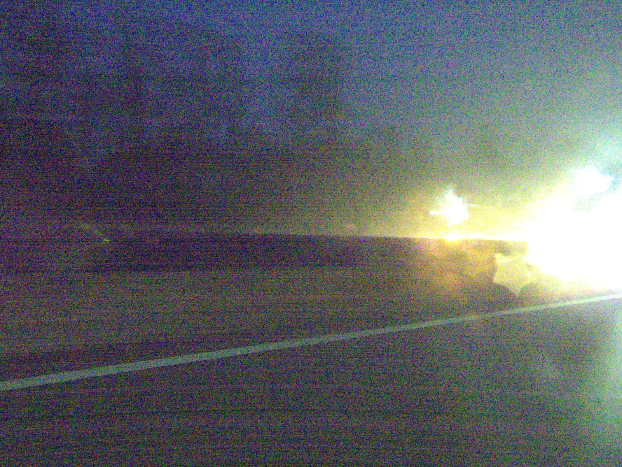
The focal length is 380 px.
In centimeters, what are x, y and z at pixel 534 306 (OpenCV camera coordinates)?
(517, 162, 916)

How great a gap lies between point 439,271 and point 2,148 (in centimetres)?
4500

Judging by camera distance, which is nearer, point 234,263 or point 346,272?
point 234,263

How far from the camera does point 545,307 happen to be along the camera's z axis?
887cm

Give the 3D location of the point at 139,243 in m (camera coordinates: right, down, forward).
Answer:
(-3.27, 0.17, 7.14)

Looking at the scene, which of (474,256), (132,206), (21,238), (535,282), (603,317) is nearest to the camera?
(21,238)

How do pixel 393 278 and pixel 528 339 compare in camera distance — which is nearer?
pixel 528 339

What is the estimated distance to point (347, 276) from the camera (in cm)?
772

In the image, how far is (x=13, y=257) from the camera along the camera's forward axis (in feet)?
17.6

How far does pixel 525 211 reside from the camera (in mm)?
42851

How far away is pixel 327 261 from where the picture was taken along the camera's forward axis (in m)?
7.86

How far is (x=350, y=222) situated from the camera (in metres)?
36.6

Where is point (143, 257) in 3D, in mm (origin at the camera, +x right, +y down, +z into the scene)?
(-2798, 383, 6248)

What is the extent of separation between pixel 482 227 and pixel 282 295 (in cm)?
3526

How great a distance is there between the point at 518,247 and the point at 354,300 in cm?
882

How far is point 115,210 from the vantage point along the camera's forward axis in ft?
122

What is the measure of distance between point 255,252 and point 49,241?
3586 millimetres

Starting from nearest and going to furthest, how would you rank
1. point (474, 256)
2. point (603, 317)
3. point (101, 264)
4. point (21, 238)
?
point (101, 264) < point (21, 238) < point (603, 317) < point (474, 256)

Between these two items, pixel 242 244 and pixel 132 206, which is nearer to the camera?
pixel 242 244

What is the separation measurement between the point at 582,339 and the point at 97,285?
282 inches

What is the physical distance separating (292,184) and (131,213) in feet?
75.2

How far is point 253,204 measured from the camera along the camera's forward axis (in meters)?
45.6

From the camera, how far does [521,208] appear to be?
4239 centimetres
